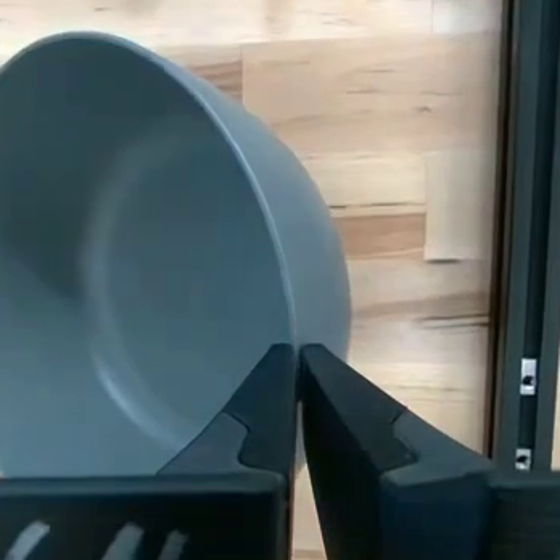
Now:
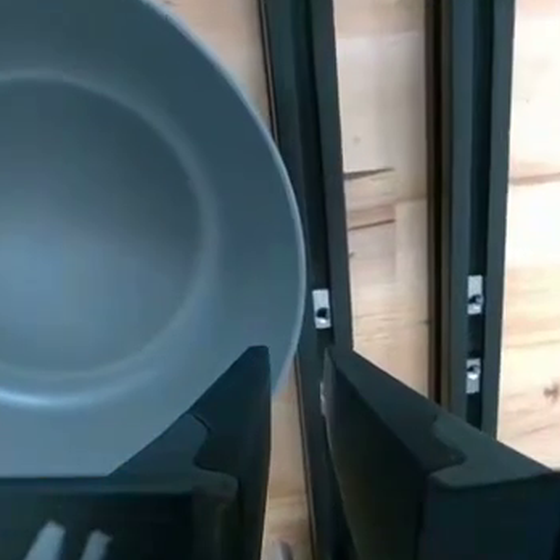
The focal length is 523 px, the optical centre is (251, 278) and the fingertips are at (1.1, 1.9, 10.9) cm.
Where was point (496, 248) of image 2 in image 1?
out of view
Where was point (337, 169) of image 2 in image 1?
out of view
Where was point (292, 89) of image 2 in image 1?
[528, 189]
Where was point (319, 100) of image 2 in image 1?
[551, 193]
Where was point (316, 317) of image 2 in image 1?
[521, 384]
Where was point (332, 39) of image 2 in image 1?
out of view
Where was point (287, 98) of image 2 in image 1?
[522, 195]
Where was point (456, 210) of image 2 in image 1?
out of view
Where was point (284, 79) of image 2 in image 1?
[523, 182]
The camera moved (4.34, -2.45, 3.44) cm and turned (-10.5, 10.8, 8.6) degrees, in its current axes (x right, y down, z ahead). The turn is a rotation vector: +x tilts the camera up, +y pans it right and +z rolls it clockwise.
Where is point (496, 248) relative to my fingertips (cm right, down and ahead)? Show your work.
Match in image 1: out of view, so can't triangulate
Estimated depth ~ 18.0 cm
Right of the camera = (x - centre x) * depth / focal length = (496 - 251) * 18.0 / 523 = 8.4 cm
Down from the camera = (y - centre y) * depth / focal length = (248 - 278) * 18.0 / 523 = -1.0 cm
Offset = (right, down, depth) - fingertips = (8.4, -1.0, 18.0) - (1.1, 1.9, 10.9) = (7.3, -2.9, 7.1) cm
Between the fingers? no
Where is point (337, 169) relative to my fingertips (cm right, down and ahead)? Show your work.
Match in image 1: out of view, so can't triangulate
Estimated depth ~ 16.9 cm
Right of the camera = (x - centre x) * depth / focal length = (337 - 251) * 16.9 / 523 = 2.8 cm
Down from the camera = (y - centre y) * depth / focal length = (169 - 278) * 16.9 / 523 = -3.5 cm
Offset = (right, down, depth) - fingertips = (2.8, -3.5, 16.9) - (1.1, 1.9, 10.9) = (1.7, -5.4, 6.0) cm
Between the fingers? no
